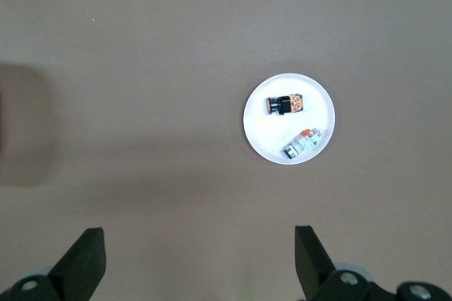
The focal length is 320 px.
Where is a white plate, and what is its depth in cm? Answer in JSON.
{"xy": [267, 130], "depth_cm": 66.5}
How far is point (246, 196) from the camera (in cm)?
68.3
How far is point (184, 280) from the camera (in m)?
0.701
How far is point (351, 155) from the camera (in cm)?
67.4
